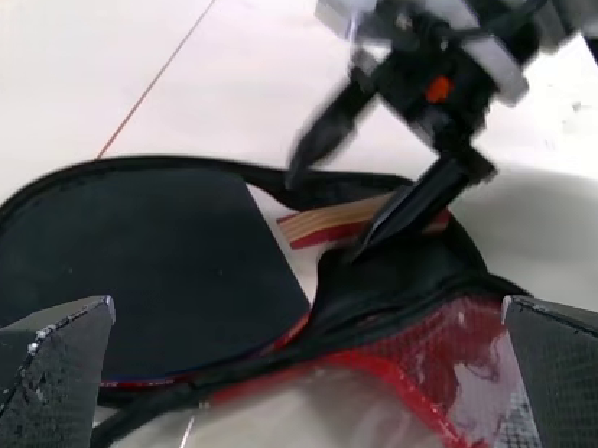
**Question:** Estimate the depth separation of the surface at (406, 110) relative to the surface at (57, 388).
**Answer:** 224 mm

**Question:** Estimate the depth separation of the surface at (192, 29) relative to the surface at (241, 315).
**Answer:** 263 mm

**Question:** Estimate the depth separation of the surface at (473, 239) relative to the surface at (61, 266).
**Answer:** 75 mm

**Question:** Guess how far the surface at (538, 331) is from the lens.
**Answer:** 92 mm

